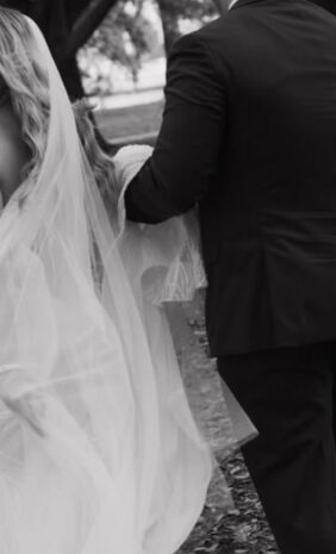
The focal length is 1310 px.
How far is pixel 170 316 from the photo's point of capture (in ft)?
14.1

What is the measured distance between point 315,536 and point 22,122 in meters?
1.52

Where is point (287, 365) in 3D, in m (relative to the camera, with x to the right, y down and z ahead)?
(0.35, 0.26, 3.83)

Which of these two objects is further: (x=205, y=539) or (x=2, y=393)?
(x=205, y=539)

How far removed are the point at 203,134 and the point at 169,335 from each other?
2.83ft

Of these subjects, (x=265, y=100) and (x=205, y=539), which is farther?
(x=205, y=539)

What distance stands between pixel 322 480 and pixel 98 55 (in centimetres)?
5283

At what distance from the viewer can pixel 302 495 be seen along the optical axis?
151 inches

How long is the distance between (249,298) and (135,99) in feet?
151

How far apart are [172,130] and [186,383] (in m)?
0.99

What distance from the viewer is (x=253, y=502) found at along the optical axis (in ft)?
20.5

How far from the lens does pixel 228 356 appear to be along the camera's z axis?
3.88 meters

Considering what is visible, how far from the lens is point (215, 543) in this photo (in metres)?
5.67

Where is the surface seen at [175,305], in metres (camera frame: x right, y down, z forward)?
(0.03, 0.09, 4.29)

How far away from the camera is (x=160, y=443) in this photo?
4.08 meters

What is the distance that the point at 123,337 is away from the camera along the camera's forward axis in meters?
4.10

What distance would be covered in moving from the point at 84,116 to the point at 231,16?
26.7 inches

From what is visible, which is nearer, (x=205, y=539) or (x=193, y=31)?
(x=193, y=31)

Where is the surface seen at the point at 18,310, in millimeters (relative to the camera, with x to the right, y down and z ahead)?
(-444, 99, 3863)

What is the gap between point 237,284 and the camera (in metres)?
3.81

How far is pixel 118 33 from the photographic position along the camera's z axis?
5014cm
